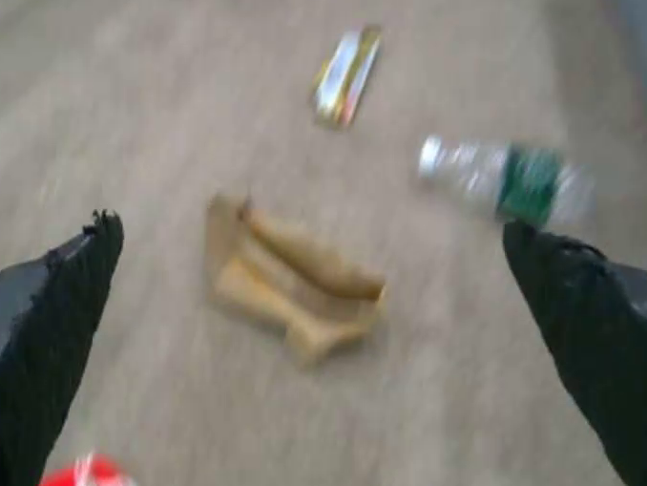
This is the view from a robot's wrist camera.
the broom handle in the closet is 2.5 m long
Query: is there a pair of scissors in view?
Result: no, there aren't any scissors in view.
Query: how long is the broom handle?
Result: 2.5 m
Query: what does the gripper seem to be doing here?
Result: it looks like it's about to pick up litter, maybe the crumpled brown item between its fingers.
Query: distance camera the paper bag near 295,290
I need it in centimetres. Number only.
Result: 44.1
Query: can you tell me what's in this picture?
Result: a blurry view of two black gripper fingers over a greyish-beige surface with a crumpled brown paper-like item, a clear plastic bottle with a green label, a shiny gold and white packet, and something red at the bottom edge.
